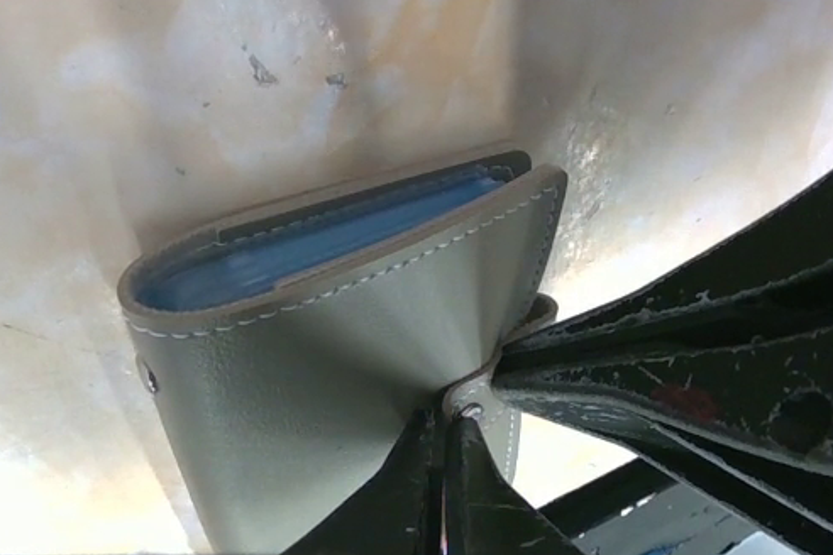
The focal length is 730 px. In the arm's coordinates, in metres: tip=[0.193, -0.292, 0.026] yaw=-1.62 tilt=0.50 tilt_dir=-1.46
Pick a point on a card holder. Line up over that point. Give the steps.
Card holder: pixel (337, 357)
Spot straight below the gripper: (396, 370)
Gap right in the image ≈ -0.019 m
Gap up in the image ≈ 0.030 m
Image right, in the arm's axes = (cos(yaw), sin(yaw)) = (cos(-1.62), sin(-1.62)) = (-0.049, -0.999)
Image up, in the arm's axes = (-sin(yaw), cos(yaw)) = (0.999, -0.049)
Move = gap right · image right + gap up · image up = -0.019 · (-0.049, -0.999) + 0.030 · (0.999, -0.049) = (0.031, 0.018) m
Goal = tip + move = (0.193, -0.292) + (0.031, 0.018) = (0.224, -0.274) m
Distance to move = √(0.031² + 0.018²) = 0.036 m
Lined up already (within 0.02 m)? 0.036 ≥ 0.02, so no
